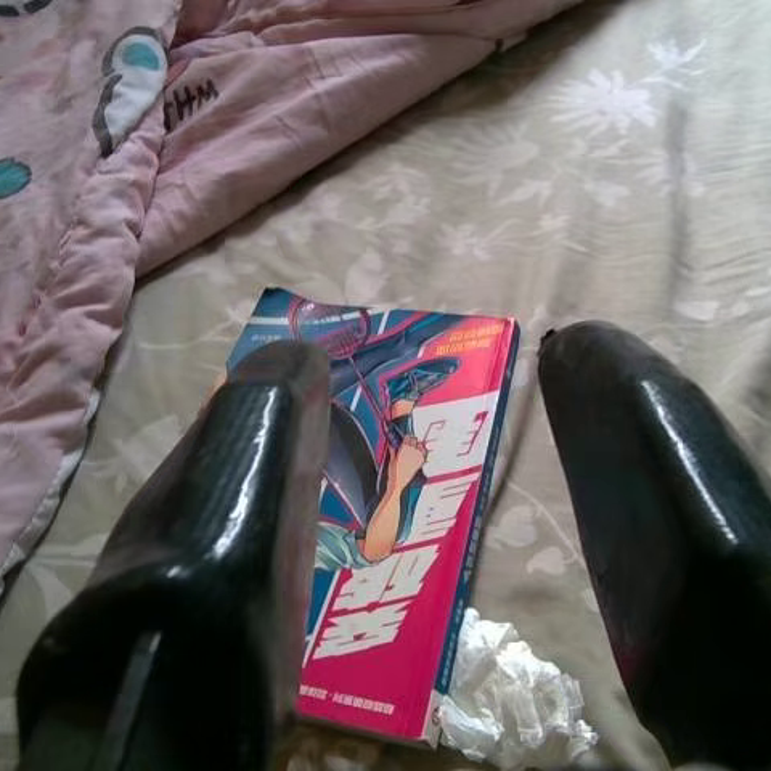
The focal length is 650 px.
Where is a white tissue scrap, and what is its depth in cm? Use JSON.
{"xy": [511, 707], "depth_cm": 22.3}
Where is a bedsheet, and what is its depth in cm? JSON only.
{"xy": [707, 175], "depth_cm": 42.8}
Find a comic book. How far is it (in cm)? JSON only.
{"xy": [421, 378], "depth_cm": 32.8}
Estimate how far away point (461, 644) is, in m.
0.24
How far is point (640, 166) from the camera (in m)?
0.44
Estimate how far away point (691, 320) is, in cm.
35.0
